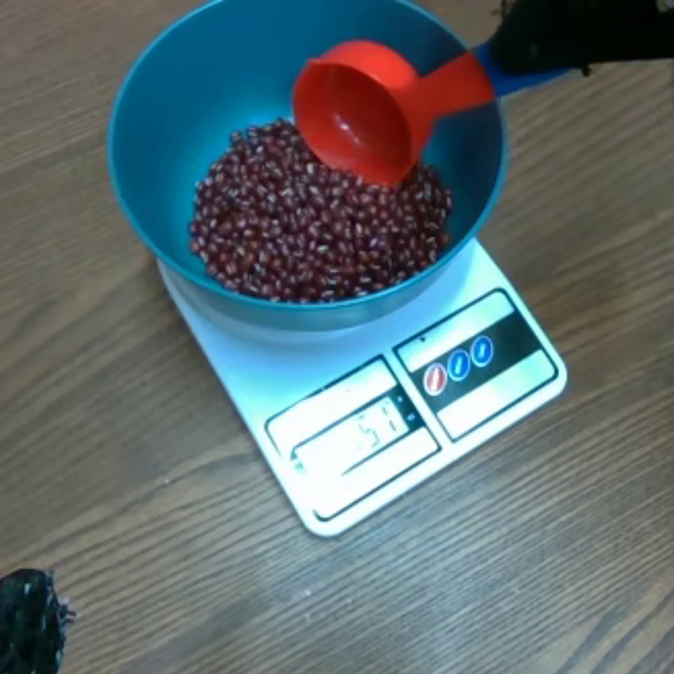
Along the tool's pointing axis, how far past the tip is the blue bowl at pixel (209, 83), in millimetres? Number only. 282
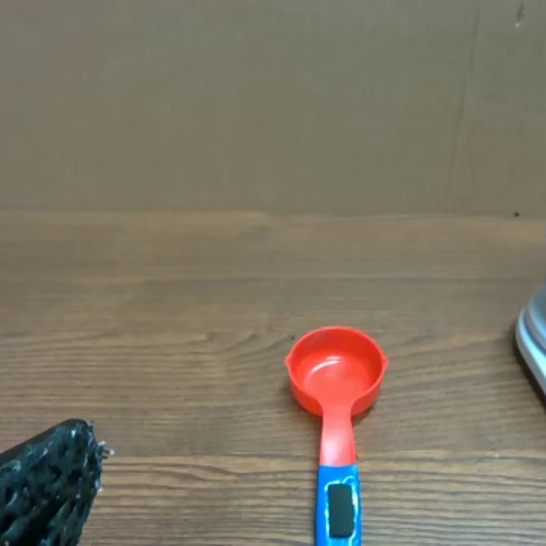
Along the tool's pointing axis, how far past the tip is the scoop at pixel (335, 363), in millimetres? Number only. 218
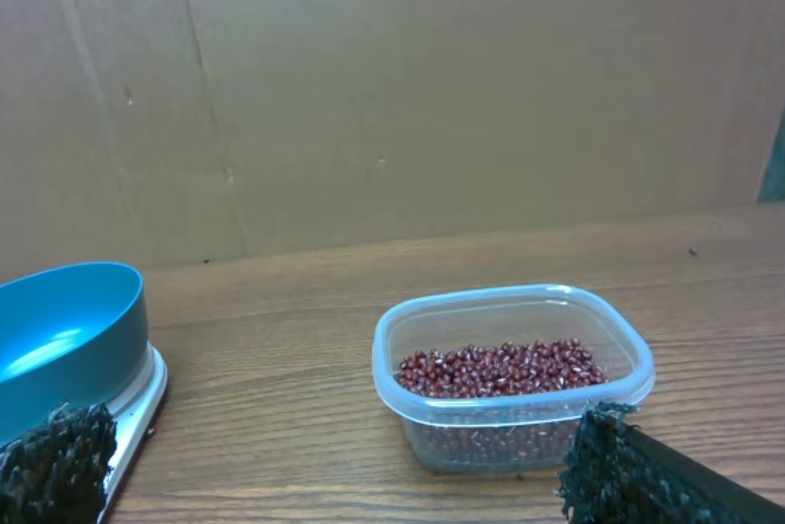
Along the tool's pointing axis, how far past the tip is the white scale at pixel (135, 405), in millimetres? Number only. 209
